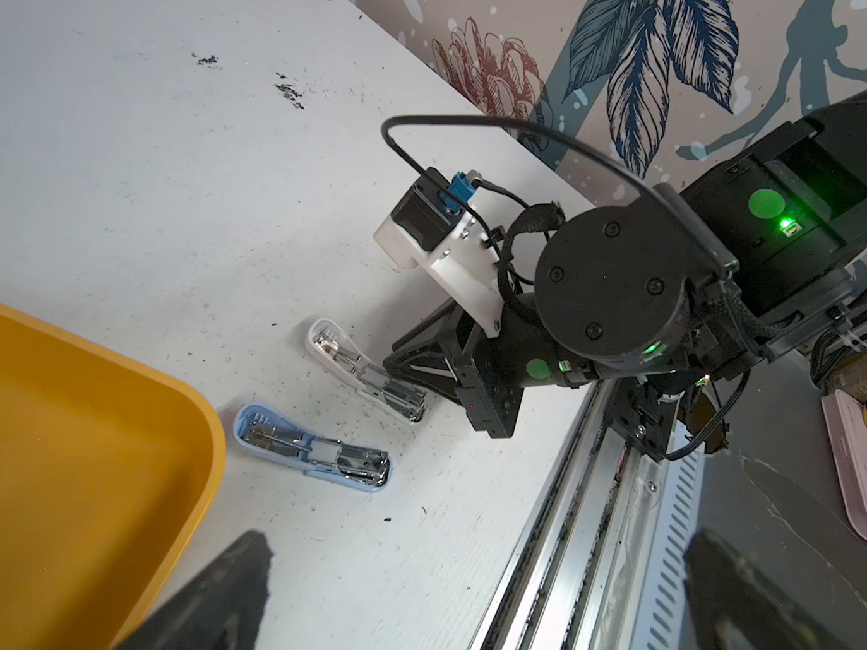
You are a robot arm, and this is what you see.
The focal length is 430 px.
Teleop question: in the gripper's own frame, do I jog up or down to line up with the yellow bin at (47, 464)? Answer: down
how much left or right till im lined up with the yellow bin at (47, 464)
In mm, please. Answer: left by 244 millimeters
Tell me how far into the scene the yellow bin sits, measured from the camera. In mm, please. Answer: 244 millimeters
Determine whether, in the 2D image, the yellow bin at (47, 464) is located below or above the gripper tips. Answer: above
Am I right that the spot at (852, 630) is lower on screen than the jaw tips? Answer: yes
